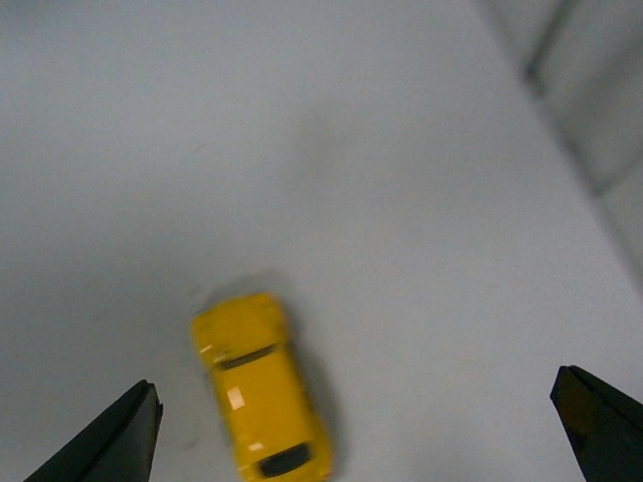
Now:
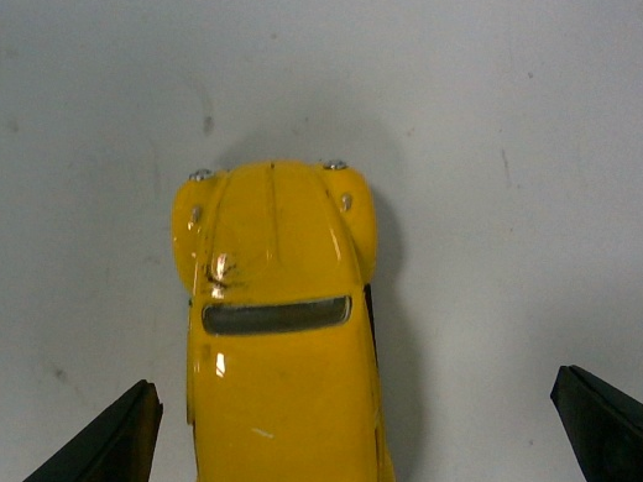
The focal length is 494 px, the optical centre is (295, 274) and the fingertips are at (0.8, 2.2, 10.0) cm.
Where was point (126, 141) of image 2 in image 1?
[156, 310]
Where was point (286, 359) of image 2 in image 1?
[255, 375]
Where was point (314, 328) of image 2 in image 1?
[264, 359]
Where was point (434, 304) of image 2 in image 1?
[323, 343]
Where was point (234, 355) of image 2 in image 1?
[233, 377]
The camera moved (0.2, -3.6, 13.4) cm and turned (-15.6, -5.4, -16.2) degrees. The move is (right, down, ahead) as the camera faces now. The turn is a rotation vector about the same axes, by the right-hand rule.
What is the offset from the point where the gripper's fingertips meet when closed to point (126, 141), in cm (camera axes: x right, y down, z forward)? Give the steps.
Match in image 1: (156, 310)
Lens distortion: small
Without the rotation = (156, 310) rotated by (15.6, 5.4, 16.2) degrees = (216, 142)
Disparity in x = 216 - 126 = 90 px
Pixels from centre = 216 - 295 = -79 px
Depth = (focal length * move right - pixels from centre * move ahead) / disparity = (494 * 0.2 - (-79) * 13.4) / 90 = (98.8 - (-1058.6)) / 90 = 1157.4 / 90 = 12.9 cm
Right of the camera = (x - centre x) * depth / focal length = (126 - 295) * 12.9 / 494 = -4.4 cm
Down from the camera = (y - centre y) * depth / focal length = (141 - 274) * 12.9 / 494 = -3.5 cm
From the fingertips = (right, down, depth) - fingertips = (-4.4, -3.5, 12.9) - (0.8, 2.2, 10.0) = (-5.2, -5.7, 2.9) cm
Would closing now pinch that exact spot? no
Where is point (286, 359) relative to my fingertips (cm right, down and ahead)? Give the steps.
Match in image 1: (255, 375)
Lens distortion: small
Without the rotation = (255, 375) rotated by (15.6, 5.4, 16.2) degrees = (294, 232)
Disparity in y = 232 - 359 = -127 px
Pixels from centre = 232 - 274 = -42 px
Depth = (focal length * move down - pixels from centre * move ahead) / disparity = (494 * (-3.6) - (-42) * 13.4) / (-127) = (-1778.4 - (-562.8)) / (-127) = -1215.6 / (-127) = 9.6 cm
Right of the camera = (x - centre x) * depth / focal length = (286 - 295) * 9.6 / 494 = -0.2 cm
Down from the camera = (y - centre y) * depth / focal length = (359 - 274) * 9.6 / 494 = 1.7 cm
From the fingertips = (right, down, depth) - fingertips = (-0.2, 1.7, 9.6) - (0.8, 2.2, 10.0) = (-1.0, -0.5, -0.4) cm
Would closing now pinch that exact spot? yes
